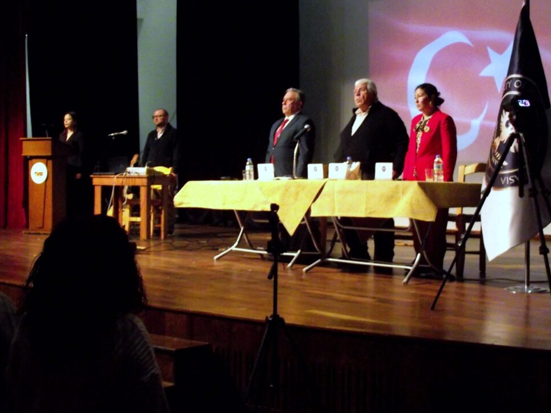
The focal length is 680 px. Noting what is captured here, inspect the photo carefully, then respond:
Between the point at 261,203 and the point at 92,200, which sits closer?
the point at 261,203

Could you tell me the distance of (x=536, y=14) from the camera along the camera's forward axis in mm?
7071

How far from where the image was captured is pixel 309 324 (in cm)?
271

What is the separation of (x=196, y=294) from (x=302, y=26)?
6.45 meters

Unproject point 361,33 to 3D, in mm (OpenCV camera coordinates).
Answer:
(1081, -2180, 8561)

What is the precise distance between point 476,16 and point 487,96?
90cm

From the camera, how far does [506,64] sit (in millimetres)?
7188

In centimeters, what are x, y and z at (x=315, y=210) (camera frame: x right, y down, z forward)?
(25, 3, 424)

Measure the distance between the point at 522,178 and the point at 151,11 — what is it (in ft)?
24.8

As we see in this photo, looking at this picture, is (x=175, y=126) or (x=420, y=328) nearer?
(x=420, y=328)

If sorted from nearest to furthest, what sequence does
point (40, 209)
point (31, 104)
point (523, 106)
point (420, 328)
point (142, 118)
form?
point (420, 328) < point (523, 106) < point (40, 209) < point (31, 104) < point (142, 118)

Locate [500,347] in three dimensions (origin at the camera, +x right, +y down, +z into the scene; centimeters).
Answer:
(78, 49, 237)

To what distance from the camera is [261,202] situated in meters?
4.50

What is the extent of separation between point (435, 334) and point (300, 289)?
4.25 ft

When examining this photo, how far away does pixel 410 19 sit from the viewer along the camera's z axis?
316 inches

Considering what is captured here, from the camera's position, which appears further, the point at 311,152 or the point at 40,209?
the point at 40,209

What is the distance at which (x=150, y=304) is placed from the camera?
320 cm

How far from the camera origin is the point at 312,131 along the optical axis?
534cm

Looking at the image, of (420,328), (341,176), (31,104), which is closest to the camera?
(420,328)

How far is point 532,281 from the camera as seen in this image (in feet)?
13.8

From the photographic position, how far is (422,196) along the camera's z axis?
149 inches

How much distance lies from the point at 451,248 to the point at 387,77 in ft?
13.1

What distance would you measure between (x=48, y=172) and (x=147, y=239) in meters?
1.22
